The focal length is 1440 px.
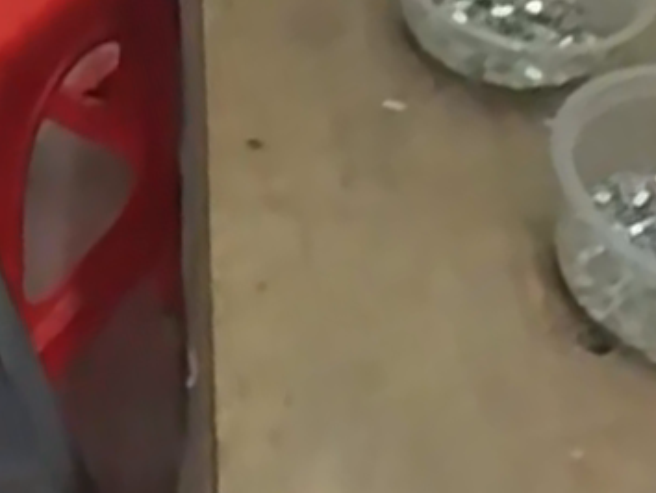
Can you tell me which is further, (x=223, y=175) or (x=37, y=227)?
(x=37, y=227)

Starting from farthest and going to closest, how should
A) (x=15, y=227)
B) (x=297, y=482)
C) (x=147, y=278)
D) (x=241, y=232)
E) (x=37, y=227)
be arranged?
(x=37, y=227) > (x=147, y=278) > (x=15, y=227) > (x=241, y=232) > (x=297, y=482)

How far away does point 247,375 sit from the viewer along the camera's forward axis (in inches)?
19.19

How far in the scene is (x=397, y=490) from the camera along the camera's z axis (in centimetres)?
47.4

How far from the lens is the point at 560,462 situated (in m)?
0.49

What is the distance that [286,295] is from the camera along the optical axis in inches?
20.38

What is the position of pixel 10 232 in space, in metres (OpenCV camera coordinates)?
(-0.248, -0.011, 1.112)

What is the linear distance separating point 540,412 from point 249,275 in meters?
0.11

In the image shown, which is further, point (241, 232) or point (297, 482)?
point (241, 232)

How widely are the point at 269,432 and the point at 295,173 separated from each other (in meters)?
0.12

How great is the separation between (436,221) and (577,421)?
96 millimetres

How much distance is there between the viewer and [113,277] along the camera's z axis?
1217mm

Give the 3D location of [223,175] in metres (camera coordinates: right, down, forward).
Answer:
(-0.040, -0.027, 0.547)

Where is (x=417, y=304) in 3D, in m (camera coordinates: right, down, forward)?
(0.032, 0.021, 0.527)

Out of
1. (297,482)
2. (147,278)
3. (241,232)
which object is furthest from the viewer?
(147,278)

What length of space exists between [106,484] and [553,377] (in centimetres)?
81.4

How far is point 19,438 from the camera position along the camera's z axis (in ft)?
3.15

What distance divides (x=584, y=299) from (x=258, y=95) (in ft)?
0.50

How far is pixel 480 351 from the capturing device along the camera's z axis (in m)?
0.52

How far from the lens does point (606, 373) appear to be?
0.52 metres

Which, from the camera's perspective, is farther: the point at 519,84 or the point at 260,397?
the point at 519,84

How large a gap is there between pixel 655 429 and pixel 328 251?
13.0cm

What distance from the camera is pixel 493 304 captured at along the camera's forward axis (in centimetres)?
53.1
